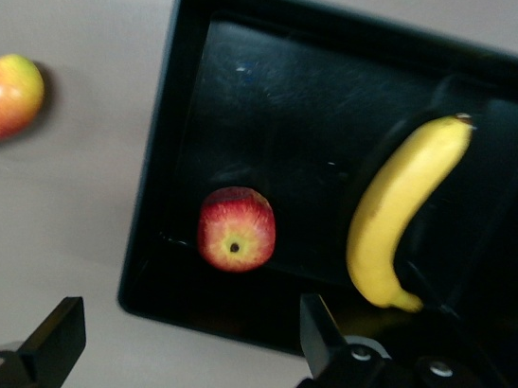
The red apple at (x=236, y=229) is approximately 6 centimetres in width.
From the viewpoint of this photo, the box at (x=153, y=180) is 27 centimetres away.
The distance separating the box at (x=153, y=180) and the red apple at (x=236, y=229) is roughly 7 centimetres.
